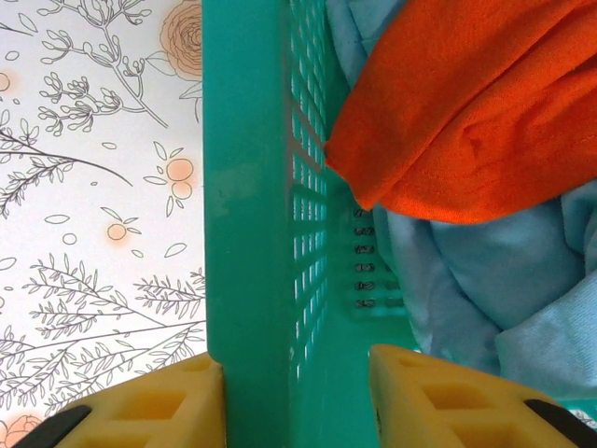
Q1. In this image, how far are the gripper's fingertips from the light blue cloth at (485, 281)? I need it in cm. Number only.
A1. 8.3

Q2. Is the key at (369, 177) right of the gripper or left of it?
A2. Key not found.

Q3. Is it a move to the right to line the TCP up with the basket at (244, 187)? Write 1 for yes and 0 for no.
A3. 0

